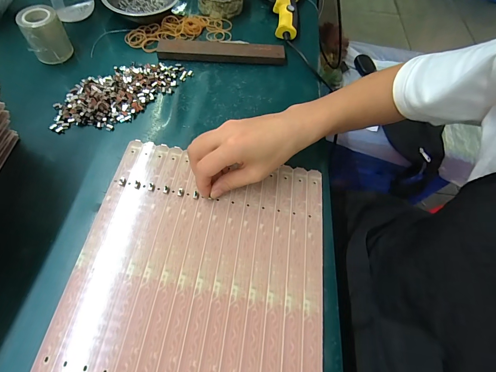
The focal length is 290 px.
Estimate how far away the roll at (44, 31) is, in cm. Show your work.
Opposite edges: (30, 6), (61, 64)
Physical span ≈ 9.4 cm
Span in pixels = √((61 − 30)² + (64 − 6)²) = 66 px
Depth = focal length × physical span ÷ span in pixels = 290 × 9.4 ÷ 66 = 41.3 cm
